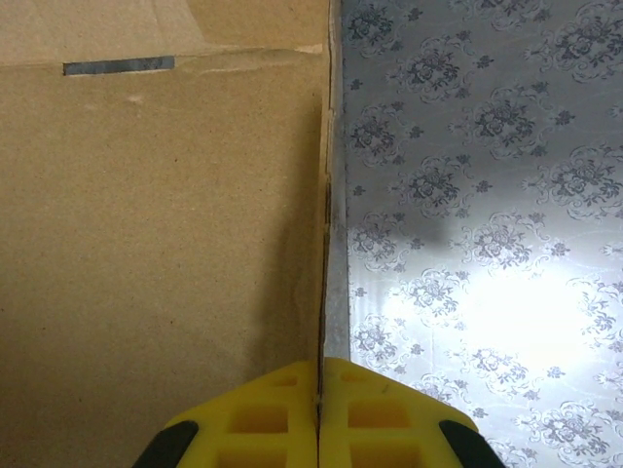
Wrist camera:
Question: Along the viewing direction, how far away is point <228, 402>? Give it in m.
Answer: 0.071

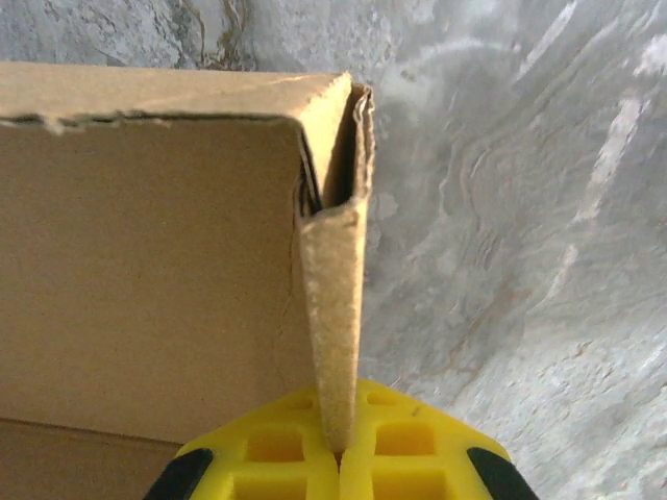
Question: Along the viewing direction, how far away is point <169, 205>? Give it in m.
Answer: 0.087

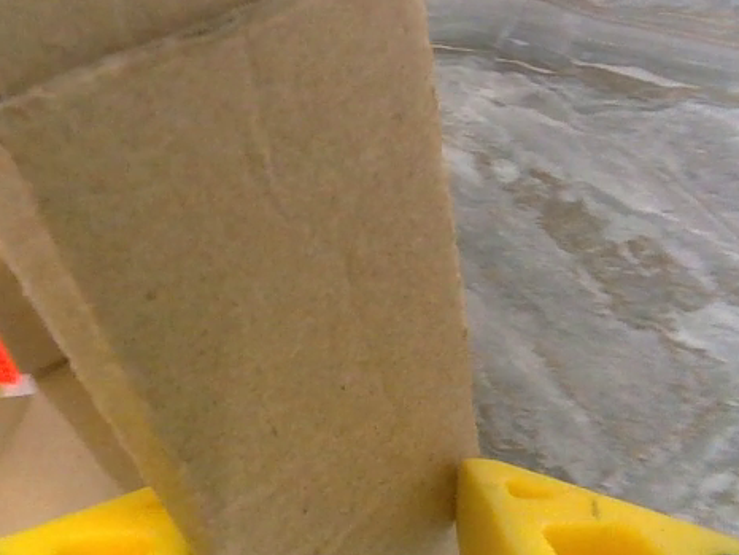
Question: Along the viewing direction, how far away is point <725, 260>? Give it in m.
Answer: 0.327

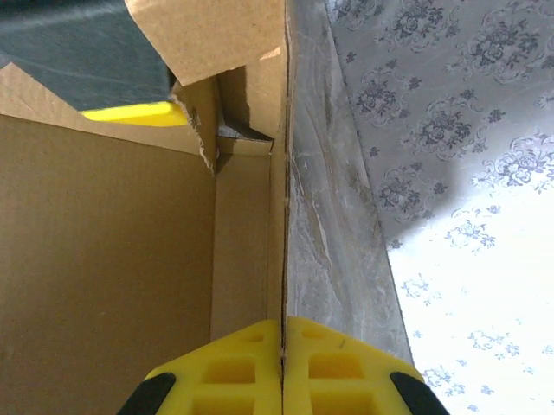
Question: Along the viewing direction, how far away is point <338, 67>? Give it in m.
Answer: 0.407

